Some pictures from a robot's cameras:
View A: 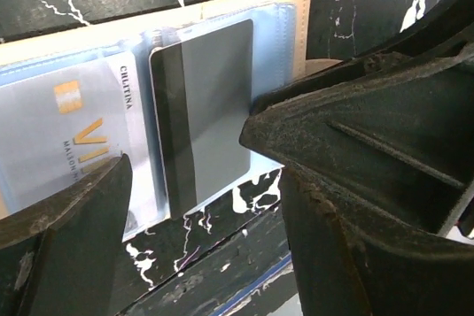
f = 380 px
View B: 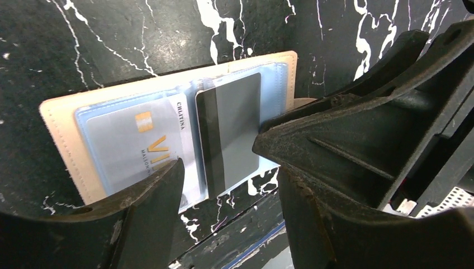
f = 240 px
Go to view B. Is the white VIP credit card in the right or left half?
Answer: left
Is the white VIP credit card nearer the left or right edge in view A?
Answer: left
